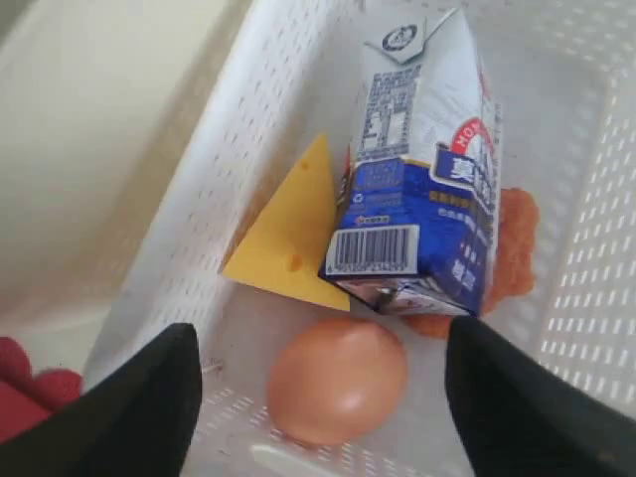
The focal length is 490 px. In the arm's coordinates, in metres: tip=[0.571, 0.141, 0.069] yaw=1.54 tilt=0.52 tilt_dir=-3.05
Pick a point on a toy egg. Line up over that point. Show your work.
Toy egg: pixel (338, 384)
Spot straight below the gripper: (328, 339)
Error right in the picture ≈ 0.004 m
Error up in the picture ≈ -0.015 m
Picture right, in the arm's axes = (cos(yaw), sin(yaw)) = (cos(1.54), sin(1.54)) = (0.031, 1.000)
Picture up, in the arm's axes = (-sin(yaw), cos(yaw)) = (-1.000, 0.031)
Move = error right × picture right + error up × picture up = 0.004 × (0.031, 1.000) + (-0.015) × (-1.000, 0.031) = (0.015, 0.004) m
Goal = tip + move = (0.571, 0.141) + (0.015, 0.004) = (0.586, 0.145) m
Length of the move = √(0.015² + 0.004²) = 0.016 m
Already lined up (within 0.02 m)? 0.016 < 0.02, so yes
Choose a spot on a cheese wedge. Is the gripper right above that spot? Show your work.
Cheese wedge: pixel (293, 233)
Spot straight below the gripper: (328, 339)
Error right in the picture ≈ -0.013 m
Error up in the picture ≈ 0.039 m
Picture right, in the arm's axes = (cos(yaw), sin(yaw)) = (cos(1.54), sin(1.54)) = (0.031, 1.000)
Picture up, in the arm's axes = (-sin(yaw), cos(yaw)) = (-1.000, 0.031)
Move = error right × picture right + error up × picture up = -0.013 × (0.031, 1.000) + 0.039 × (-1.000, 0.031) = (-0.039, -0.012) m
Goal = tip + move = (0.571, 0.141) + (-0.039, -0.012) = (0.532, 0.129) m
Length of the move = √((-0.039)² + (-0.012)²) = 0.041 m
Lined up (within 0.02 m)? 0.041 ≥ 0.02, so no
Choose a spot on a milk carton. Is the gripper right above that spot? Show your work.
Milk carton: pixel (421, 169)
Spot straight below the gripper: (328, 339)
Error right in the picture ≈ 0.030 m
Error up in the picture ≈ 0.056 m
Picture right, in the arm's axes = (cos(yaw), sin(yaw)) = (cos(1.54), sin(1.54)) = (0.031, 1.000)
Picture up, in the arm's axes = (-sin(yaw), cos(yaw)) = (-1.000, 0.031)
Move = error right × picture right + error up × picture up = 0.030 × (0.031, 1.000) + 0.056 × (-1.000, 0.031) = (-0.055, 0.032) m
Goal = tip + move = (0.571, 0.141) + (-0.055, 0.032) = (0.516, 0.173) m
Length of the move = √((-0.055)² + 0.032²) = 0.064 m
Lined up (within 0.02 m)? 0.064 ≥ 0.02, so no
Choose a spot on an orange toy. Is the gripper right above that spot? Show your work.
Orange toy: pixel (512, 249)
Spot straight below the gripper: (328, 339)
Error right in the picture ≈ 0.071 m
Error up in the picture ≈ 0.034 m
Picture right, in the arm's axes = (cos(yaw), sin(yaw)) = (cos(1.54), sin(1.54)) = (0.031, 1.000)
Picture up, in the arm's axes = (-sin(yaw), cos(yaw)) = (-1.000, 0.031)
Move = error right × picture right + error up × picture up = 0.071 × (0.031, 1.000) + 0.034 × (-1.000, 0.031) = (-0.032, 0.072) m
Goal = tip + move = (0.571, 0.141) + (-0.032, 0.072) = (0.539, 0.213) m
Length of the move = √((-0.032)² + 0.072²) = 0.079 m
Lined up (within 0.02 m)? 0.079 ≥ 0.02, so no
